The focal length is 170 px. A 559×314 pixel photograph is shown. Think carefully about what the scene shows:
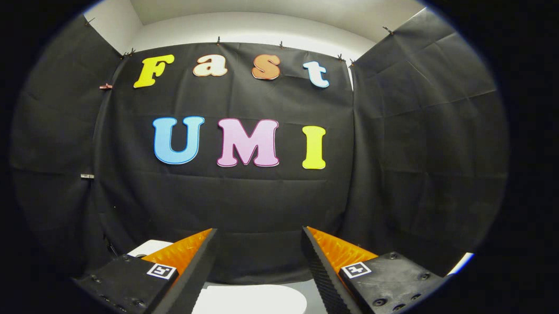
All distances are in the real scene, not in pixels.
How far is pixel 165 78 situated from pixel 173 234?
46.05 inches

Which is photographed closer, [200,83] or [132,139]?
[132,139]

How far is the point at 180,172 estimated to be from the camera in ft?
2.66

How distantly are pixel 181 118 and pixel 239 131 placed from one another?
0.36 metres

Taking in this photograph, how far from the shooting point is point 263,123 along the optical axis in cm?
99.1

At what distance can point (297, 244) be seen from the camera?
0.97 m

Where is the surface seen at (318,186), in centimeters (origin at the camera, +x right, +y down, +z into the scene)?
(24.1, 20.7, 103.2)

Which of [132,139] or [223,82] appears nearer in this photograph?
[132,139]

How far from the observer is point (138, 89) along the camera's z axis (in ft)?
2.65

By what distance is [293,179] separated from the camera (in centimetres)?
98.5

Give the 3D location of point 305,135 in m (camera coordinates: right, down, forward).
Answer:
(0.160, -0.153, 1.054)

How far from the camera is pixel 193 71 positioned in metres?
0.94

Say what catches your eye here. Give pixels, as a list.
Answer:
- closed toilet lid (250, 306)

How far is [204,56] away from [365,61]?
4.203 feet

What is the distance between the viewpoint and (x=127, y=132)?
29.51 inches

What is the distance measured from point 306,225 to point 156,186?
0.93 m

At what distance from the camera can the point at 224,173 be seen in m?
0.88
